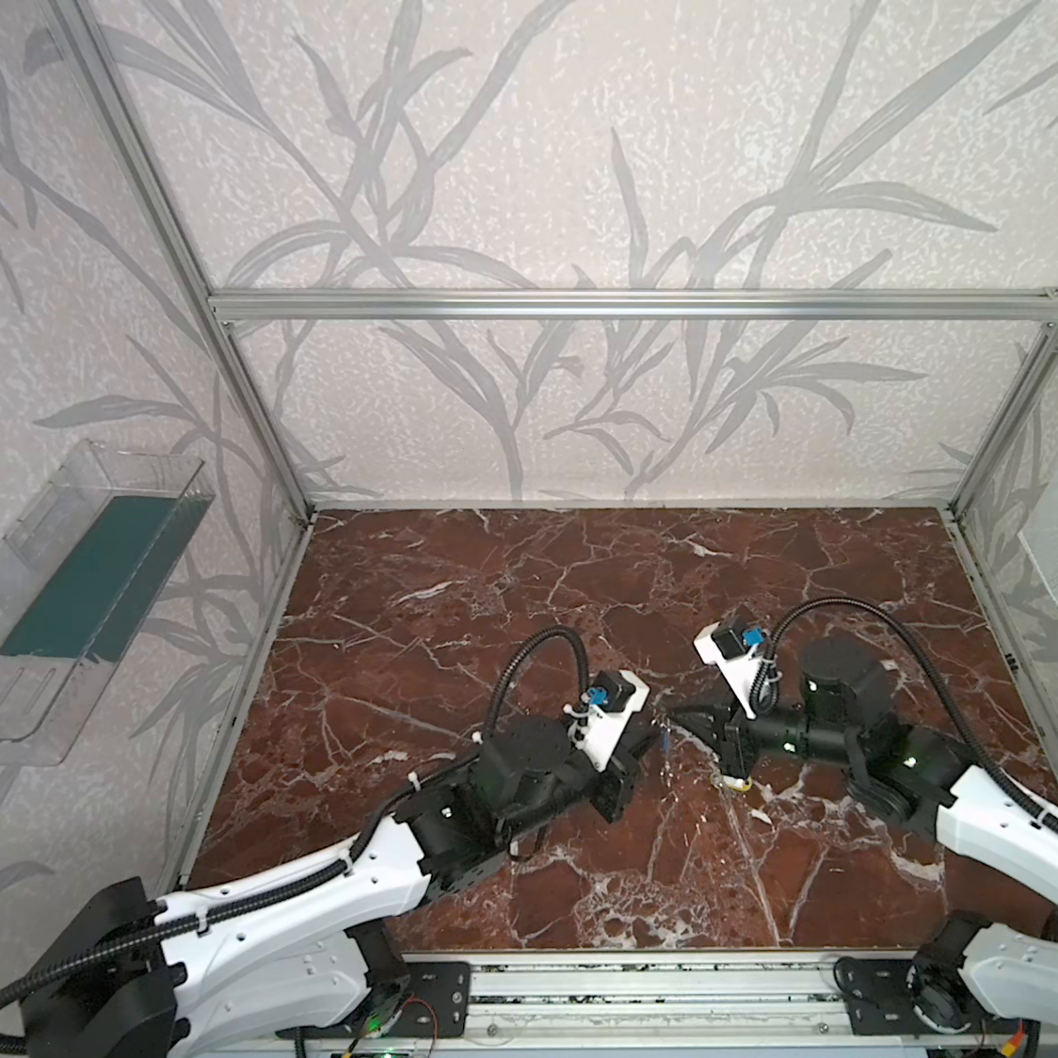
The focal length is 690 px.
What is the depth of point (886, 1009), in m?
0.745
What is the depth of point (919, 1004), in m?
0.732
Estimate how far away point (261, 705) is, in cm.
98.8
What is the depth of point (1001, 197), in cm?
88.1
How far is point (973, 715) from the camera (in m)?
0.985
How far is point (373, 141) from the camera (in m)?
0.824
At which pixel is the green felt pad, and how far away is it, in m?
(114, 575), 0.654 m
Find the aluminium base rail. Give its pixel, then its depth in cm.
(765, 997), 77.0 cm
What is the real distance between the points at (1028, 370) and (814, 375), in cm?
31.3
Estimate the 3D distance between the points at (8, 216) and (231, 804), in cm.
68.9
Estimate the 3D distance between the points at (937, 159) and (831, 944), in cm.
94.8
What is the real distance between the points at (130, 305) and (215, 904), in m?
0.729
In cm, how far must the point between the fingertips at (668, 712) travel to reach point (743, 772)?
11.1
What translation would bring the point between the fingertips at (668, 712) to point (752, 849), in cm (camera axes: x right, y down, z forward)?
11.7, 19.7, 12.3
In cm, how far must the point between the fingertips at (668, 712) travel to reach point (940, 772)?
27.2
